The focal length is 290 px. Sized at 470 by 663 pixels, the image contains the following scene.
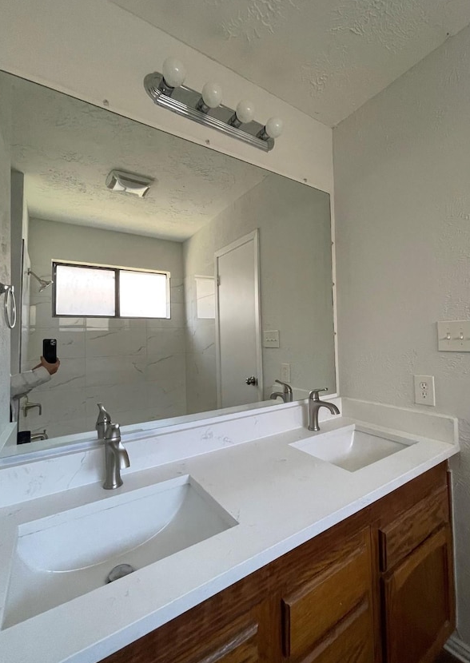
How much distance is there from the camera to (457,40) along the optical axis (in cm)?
110

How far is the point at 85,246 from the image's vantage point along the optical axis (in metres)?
1.05

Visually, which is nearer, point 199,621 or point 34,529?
point 199,621

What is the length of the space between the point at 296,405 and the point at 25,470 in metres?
1.03

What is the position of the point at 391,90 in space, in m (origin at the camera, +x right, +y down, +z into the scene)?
(0.70, -1.08, 1.31)

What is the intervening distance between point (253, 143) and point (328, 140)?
1.81 ft

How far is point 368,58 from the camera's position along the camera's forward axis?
1200 mm

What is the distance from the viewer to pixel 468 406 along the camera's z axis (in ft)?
3.56

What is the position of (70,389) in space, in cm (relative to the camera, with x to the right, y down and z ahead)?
(-56, 20, 100)

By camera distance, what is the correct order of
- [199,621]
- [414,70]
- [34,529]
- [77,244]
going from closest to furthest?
[199,621], [34,529], [77,244], [414,70]

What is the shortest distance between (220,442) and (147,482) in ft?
1.09

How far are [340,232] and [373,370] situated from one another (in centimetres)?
73

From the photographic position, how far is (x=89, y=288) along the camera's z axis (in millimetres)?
1073

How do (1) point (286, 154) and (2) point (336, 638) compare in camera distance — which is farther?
(1) point (286, 154)

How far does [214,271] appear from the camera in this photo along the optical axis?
139cm

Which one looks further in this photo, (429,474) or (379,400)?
(379,400)

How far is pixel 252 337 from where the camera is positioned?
1473mm

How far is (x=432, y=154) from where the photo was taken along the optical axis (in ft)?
3.85

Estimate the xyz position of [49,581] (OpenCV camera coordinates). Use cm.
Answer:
(-42, 56, 65)

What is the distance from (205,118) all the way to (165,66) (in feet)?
0.74

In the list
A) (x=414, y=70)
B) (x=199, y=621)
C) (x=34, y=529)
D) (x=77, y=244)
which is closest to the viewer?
(x=199, y=621)

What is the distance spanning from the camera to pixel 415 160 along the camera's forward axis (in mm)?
1226

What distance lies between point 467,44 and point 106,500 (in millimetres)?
1951
